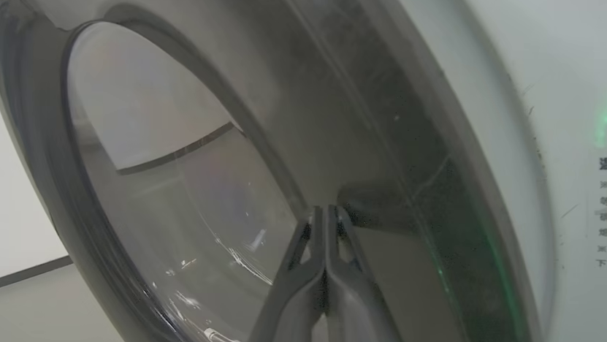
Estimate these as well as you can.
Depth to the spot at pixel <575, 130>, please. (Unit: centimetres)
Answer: approximately 14.2cm
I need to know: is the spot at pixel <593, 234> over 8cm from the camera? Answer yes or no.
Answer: yes
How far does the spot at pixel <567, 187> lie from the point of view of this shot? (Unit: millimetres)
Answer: approximately 152mm
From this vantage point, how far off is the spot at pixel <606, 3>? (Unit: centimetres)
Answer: approximately 12.0cm
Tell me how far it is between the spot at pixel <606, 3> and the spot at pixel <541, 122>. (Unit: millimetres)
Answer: approximately 49mm
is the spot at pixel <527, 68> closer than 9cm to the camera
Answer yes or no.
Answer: no
